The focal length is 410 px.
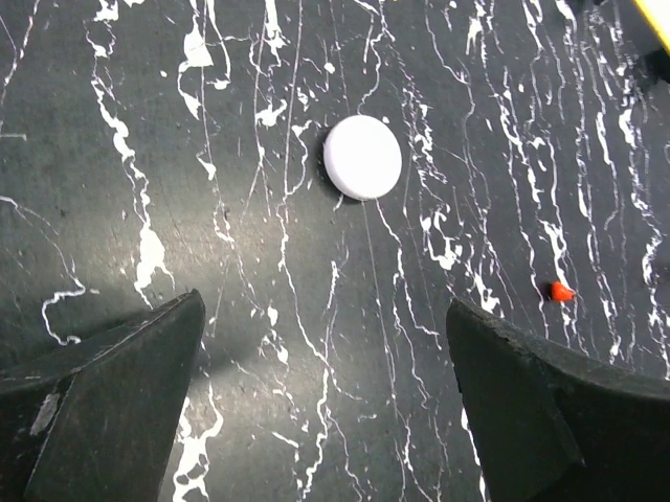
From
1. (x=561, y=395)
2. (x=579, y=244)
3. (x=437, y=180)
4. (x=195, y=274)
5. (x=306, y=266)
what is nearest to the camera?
(x=561, y=395)

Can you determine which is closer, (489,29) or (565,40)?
(489,29)

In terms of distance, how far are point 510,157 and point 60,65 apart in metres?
0.30

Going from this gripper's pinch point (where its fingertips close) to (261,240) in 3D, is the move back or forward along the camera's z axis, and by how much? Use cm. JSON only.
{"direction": "forward", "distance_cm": 7.1}

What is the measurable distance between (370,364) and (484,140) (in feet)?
0.63

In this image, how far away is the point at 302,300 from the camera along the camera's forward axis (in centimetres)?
22.9

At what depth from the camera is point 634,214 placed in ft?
1.38

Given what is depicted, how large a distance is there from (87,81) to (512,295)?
30.5 cm

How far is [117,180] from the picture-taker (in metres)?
0.19

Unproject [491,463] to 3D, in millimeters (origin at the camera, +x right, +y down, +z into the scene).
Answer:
(43, 55, 106)

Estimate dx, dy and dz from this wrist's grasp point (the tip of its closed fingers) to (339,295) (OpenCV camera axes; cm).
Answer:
(0.9, 0.5, 9.1)

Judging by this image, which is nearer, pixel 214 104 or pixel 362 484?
pixel 214 104

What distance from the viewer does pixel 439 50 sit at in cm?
29.9

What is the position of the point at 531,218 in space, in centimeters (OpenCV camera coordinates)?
(16.7, -2.9, 33.5)

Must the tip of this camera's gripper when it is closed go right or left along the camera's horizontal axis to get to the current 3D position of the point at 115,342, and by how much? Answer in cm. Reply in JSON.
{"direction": "left", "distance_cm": 5.0}

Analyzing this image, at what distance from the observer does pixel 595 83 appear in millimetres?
404

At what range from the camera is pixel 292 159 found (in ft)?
0.77

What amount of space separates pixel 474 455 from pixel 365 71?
0.27m

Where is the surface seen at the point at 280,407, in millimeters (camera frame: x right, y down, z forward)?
(-25, 81, 217)

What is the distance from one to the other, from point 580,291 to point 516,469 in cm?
32.6

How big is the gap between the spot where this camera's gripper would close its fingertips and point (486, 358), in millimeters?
61

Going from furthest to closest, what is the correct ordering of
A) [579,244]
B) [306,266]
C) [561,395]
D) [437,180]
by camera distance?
[579,244]
[437,180]
[306,266]
[561,395]

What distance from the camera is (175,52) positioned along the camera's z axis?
20.6 centimetres

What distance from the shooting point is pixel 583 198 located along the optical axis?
1.232 ft

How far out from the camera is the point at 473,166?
306mm

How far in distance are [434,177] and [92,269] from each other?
0.22 m
